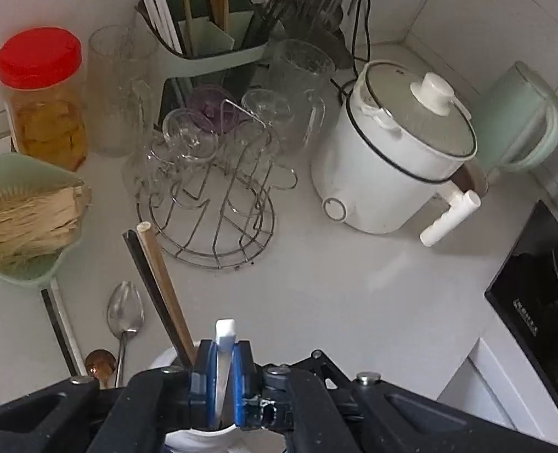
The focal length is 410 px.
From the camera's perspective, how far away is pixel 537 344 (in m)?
0.587

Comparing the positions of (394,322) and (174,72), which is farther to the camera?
(394,322)

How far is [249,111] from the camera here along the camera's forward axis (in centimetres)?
43.5

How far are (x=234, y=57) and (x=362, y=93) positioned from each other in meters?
0.163

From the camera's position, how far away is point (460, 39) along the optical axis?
0.935 metres

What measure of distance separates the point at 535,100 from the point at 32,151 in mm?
800

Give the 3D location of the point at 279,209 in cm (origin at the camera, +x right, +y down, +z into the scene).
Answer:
(0.1, -2.3, 54.6)

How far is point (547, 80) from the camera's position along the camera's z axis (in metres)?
0.812

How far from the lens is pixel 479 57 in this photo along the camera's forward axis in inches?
36.35

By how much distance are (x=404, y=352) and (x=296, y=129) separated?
314 mm

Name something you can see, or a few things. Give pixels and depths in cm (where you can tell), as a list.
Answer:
- kettle (517, 118): 67.1 cm
- metal spoon (125, 309): 39.7 cm
- wire glass rack (210, 196)
- white cooker (395, 156): 46.0 cm
- small brown spoon (101, 362): 35.5 cm
- dark chopstick (56, 330): 35.6 cm

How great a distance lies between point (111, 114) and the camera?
0.455 m

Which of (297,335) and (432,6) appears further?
(432,6)

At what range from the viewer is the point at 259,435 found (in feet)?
1.223

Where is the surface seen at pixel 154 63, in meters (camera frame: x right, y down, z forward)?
(-0.138, -0.191, 0.433)

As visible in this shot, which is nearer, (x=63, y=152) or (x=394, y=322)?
(x=63, y=152)

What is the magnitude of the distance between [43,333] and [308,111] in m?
0.399

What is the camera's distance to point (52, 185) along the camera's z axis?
1.285 ft
